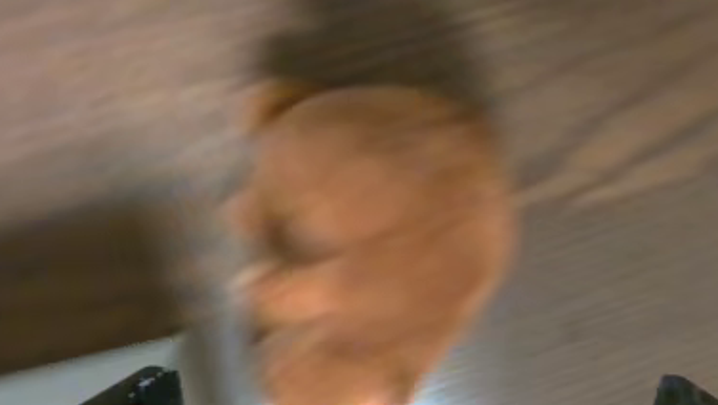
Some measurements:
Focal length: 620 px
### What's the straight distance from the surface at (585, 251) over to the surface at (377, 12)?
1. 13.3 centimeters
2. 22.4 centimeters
1. 13.3 centimeters

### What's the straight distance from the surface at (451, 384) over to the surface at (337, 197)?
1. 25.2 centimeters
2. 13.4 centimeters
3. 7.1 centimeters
2. 13.4 centimeters

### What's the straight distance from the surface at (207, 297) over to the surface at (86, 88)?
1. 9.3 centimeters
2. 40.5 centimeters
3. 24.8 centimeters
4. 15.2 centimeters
1. 9.3 centimeters

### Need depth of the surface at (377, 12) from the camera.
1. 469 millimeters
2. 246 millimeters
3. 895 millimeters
2. 246 millimeters

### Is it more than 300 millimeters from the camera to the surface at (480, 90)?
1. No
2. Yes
1. No

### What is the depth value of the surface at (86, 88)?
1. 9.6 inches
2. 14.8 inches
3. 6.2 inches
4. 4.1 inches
1. 9.6 inches

